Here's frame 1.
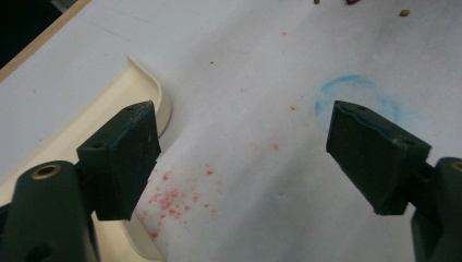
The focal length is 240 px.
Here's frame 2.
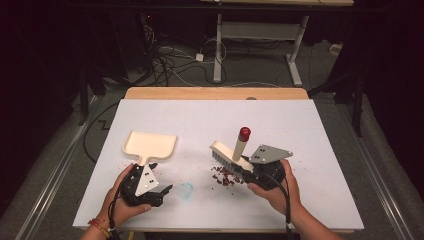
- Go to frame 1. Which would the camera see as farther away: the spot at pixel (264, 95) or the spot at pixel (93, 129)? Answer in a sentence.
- Measured from the camera, the farther of the spot at pixel (264, 95) and the spot at pixel (93, 129) is the spot at pixel (93, 129).
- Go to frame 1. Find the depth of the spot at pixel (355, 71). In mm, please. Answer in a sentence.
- Measured from the camera, the spot at pixel (355, 71) is 155 mm away.
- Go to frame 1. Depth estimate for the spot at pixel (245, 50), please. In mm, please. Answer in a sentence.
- Seen from the camera, the spot at pixel (245, 50) lies at a depth of 197 mm.
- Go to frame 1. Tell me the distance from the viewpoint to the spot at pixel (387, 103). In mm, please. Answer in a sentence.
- The depth of the spot at pixel (387, 103) is 139 mm.
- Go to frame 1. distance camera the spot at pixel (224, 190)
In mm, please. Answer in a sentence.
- From the lens, the spot at pixel (224, 190) is about 146 mm away.
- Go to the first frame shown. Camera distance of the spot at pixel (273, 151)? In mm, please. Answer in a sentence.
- The camera is separated from the spot at pixel (273, 151) by 148 mm.
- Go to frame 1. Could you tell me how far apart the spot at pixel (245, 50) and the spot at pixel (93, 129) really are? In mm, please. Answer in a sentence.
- As the crow flies, the spot at pixel (245, 50) to the spot at pixel (93, 129) is 148 mm.
